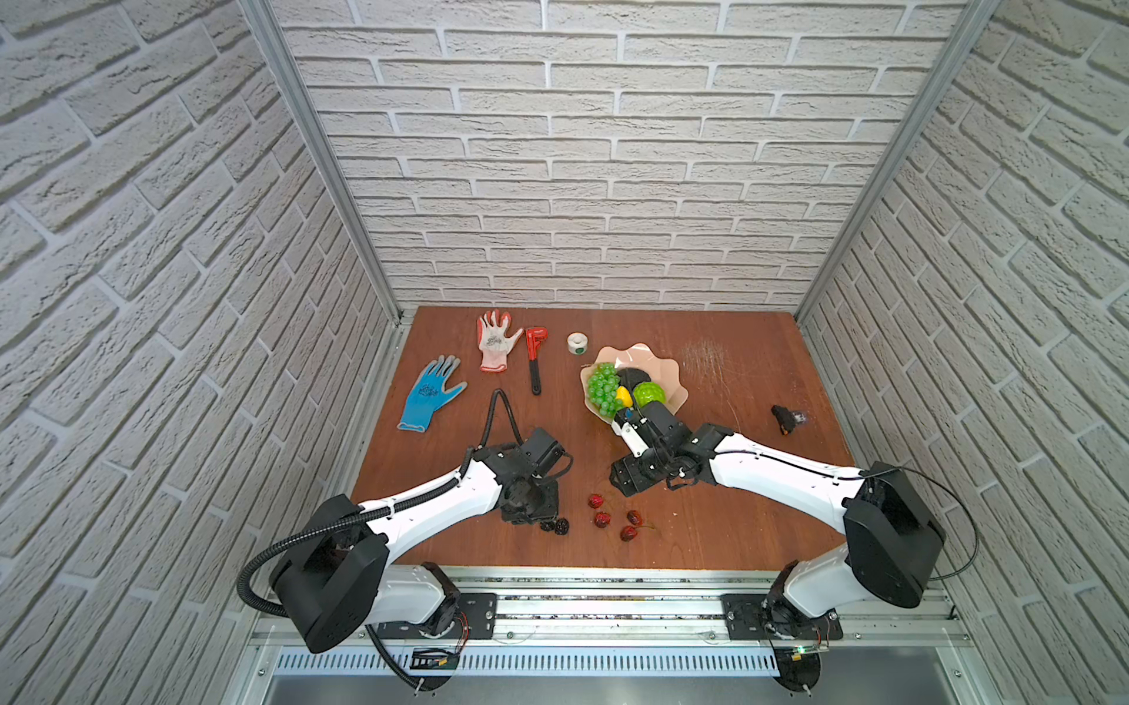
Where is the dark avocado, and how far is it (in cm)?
(631, 377), 103.1 cm
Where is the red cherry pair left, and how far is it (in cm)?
(595, 501), 87.3 cm
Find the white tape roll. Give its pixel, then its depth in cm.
(578, 342), 114.9 cm
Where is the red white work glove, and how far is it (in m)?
(495, 341), 1.161 m
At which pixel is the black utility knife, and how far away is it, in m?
(787, 419), 1.015 m
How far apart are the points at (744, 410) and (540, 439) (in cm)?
59.0
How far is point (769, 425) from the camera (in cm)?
102.9
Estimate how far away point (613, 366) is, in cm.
105.8
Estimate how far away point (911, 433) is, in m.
0.87
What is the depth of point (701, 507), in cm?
89.2
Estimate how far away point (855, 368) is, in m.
1.05
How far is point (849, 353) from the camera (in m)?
1.08
